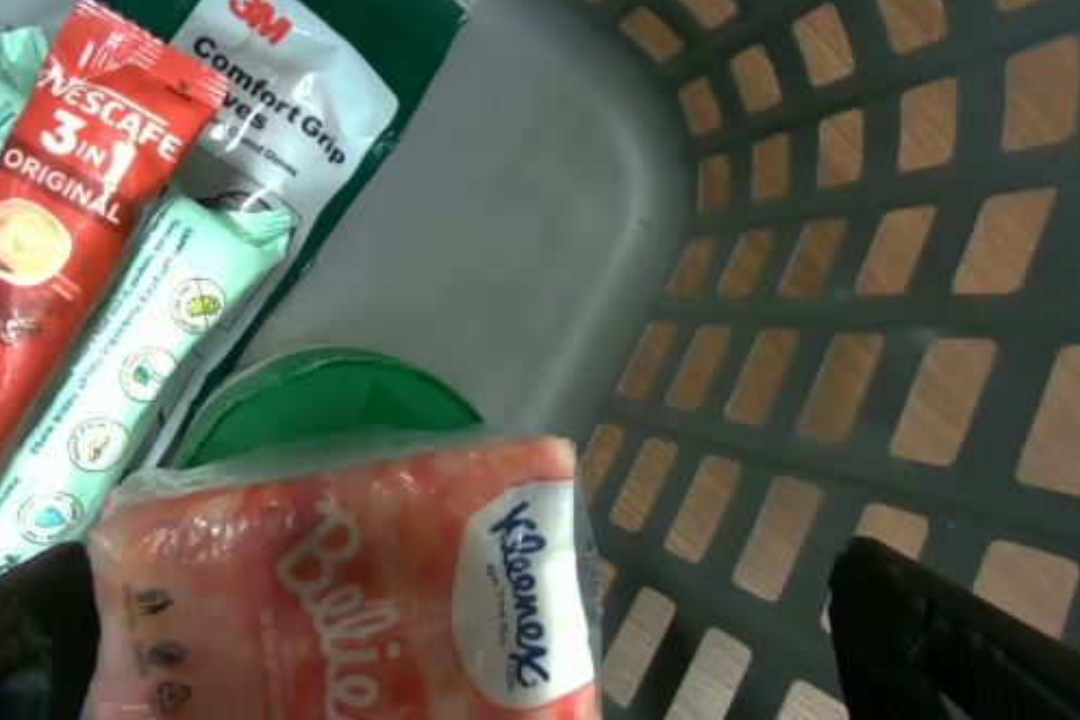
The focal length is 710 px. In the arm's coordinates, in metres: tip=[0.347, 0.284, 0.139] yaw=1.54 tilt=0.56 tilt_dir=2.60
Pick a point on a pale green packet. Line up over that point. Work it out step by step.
Pale green packet: pixel (211, 251)
Going straight down, the gripper lands at: (451, 566)
Error right in the picture ≈ -0.038 m
Error up in the picture ≈ 0.053 m
Picture right, in the arm's axes = (cos(yaw), sin(yaw)) = (cos(1.54), sin(1.54)) = (0.031, 1.000)
Picture up, in the arm's axes = (-sin(yaw), cos(yaw)) = (-1.000, 0.031)
Move = error right × picture right + error up × picture up = -0.038 × (0.031, 1.000) + 0.053 × (-1.000, 0.031) = (-0.054, -0.036) m
Goal = tip + move = (0.347, 0.284) + (-0.054, -0.036) = (0.293, 0.248) m
Length of the move = √((-0.054)² + (-0.036)²) = 0.065 m
Already lined up (within 0.02 m)? 0.065 ≥ 0.02, so no
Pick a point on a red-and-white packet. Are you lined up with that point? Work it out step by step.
Red-and-white packet: pixel (124, 103)
Going straight down, the gripper lands at: (451, 566)
Error right in the picture ≈ -0.055 m
Error up in the picture ≈ 0.080 m
Picture right, in the arm's axes = (cos(yaw), sin(yaw)) = (cos(1.54), sin(1.54)) = (0.031, 1.000)
Picture up, in the arm's axes = (-sin(yaw), cos(yaw)) = (-1.000, 0.031)
Move = error right × picture right + error up × picture up = -0.055 × (0.031, 1.000) + 0.080 × (-1.000, 0.031) = (-0.082, -0.053) m
Goal = tip + move = (0.347, 0.284) + (-0.082, -0.053) = (0.265, 0.231) m
Length of the move = √((-0.082)² + (-0.053)²) = 0.098 m
Lined up (within 0.02 m)? 0.098 ≥ 0.02, so no
